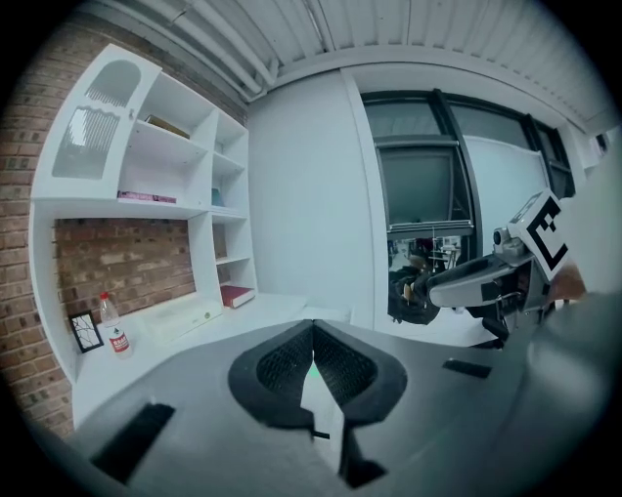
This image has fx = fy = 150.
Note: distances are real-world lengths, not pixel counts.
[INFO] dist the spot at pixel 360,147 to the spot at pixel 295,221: 0.743 metres
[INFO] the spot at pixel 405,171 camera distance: 1.191 metres
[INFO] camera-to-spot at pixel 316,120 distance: 1.005 metres
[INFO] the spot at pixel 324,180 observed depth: 1.034 metres
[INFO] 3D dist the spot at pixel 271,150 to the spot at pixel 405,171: 1.271 metres
